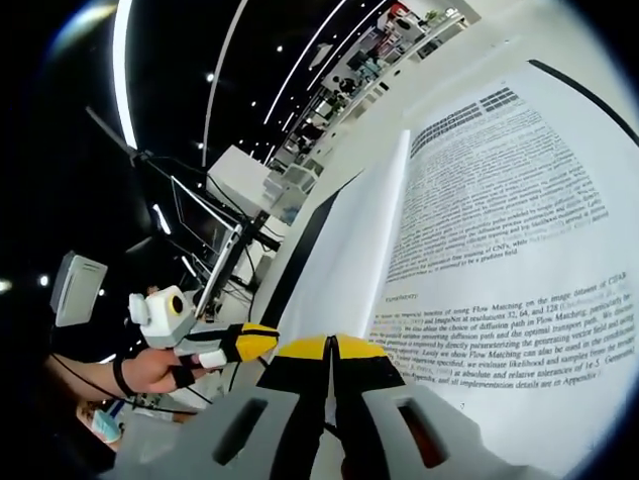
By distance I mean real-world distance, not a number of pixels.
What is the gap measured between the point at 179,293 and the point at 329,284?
0.644 feet

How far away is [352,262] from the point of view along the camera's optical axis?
0.607 ft

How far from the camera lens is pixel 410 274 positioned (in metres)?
0.112

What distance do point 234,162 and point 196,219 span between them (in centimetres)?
445.6

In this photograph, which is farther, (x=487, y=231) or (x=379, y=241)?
(x=379, y=241)

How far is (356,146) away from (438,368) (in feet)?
1.824

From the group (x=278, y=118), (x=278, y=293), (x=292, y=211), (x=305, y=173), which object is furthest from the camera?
(x=278, y=118)

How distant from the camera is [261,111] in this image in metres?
4.546

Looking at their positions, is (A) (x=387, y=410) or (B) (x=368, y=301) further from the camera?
(B) (x=368, y=301)

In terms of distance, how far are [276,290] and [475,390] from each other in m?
0.369

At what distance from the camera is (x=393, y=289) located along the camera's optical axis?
11.9 centimetres

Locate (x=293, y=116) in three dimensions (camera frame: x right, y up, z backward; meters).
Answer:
(-0.712, 3.236, -4.915)

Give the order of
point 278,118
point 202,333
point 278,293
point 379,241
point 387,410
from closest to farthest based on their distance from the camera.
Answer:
point 387,410
point 379,241
point 202,333
point 278,293
point 278,118

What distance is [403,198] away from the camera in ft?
0.536

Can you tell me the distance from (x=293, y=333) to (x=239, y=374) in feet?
0.646

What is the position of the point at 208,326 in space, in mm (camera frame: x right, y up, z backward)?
(-157, -120, -252)

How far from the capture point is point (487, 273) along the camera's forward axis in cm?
6.9

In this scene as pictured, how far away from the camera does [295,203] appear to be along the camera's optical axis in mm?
3922

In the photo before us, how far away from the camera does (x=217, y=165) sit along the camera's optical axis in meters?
4.273

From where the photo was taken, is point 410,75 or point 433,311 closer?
point 433,311

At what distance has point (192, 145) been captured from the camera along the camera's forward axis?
3212 millimetres

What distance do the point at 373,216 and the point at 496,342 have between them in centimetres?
16.0

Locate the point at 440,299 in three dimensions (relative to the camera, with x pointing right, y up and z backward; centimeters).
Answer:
(5.6, -2.7, -8.4)
